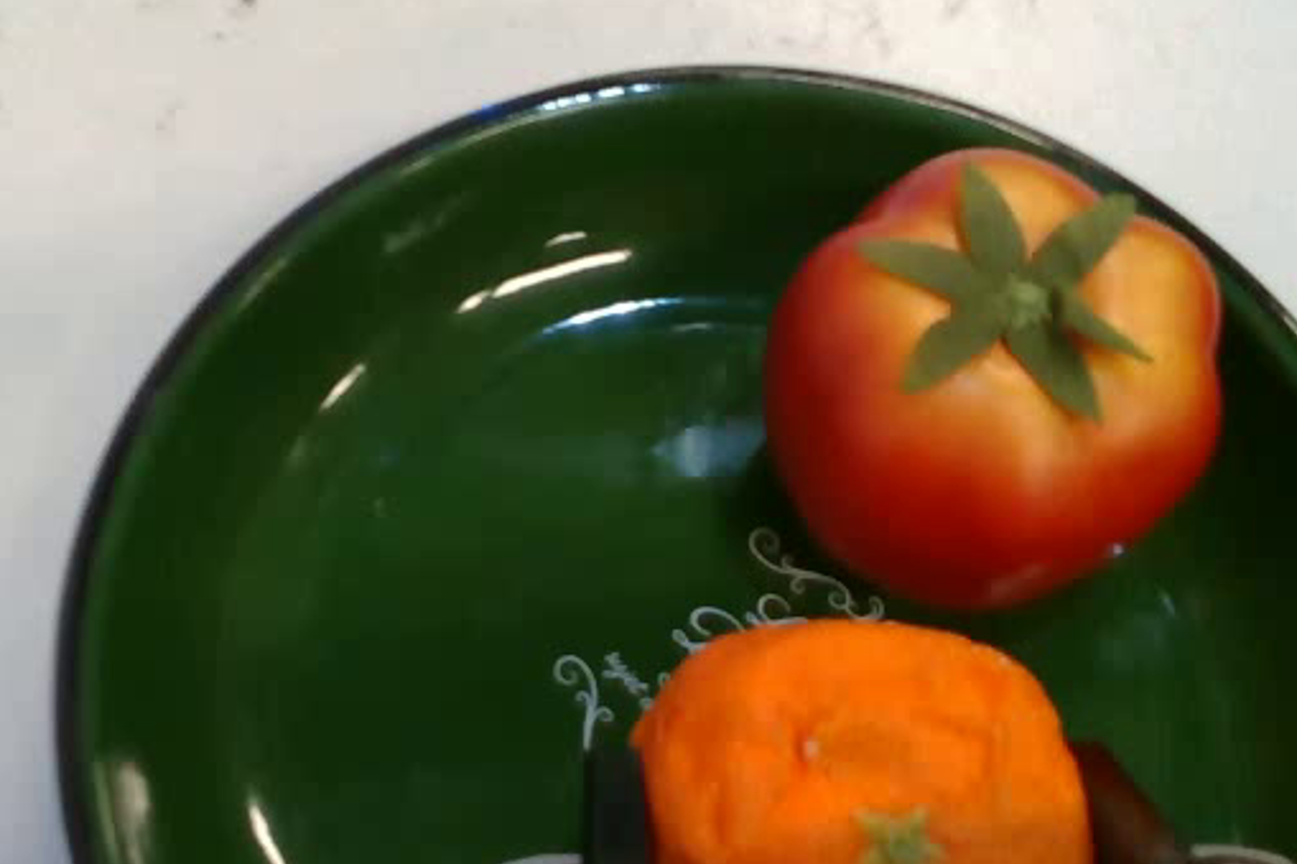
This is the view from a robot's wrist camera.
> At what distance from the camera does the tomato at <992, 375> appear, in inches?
9.1 in
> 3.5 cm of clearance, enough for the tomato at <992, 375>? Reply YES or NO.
NO
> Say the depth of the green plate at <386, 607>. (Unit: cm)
28.0 cm
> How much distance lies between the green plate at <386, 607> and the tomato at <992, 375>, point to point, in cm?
11.4 cm
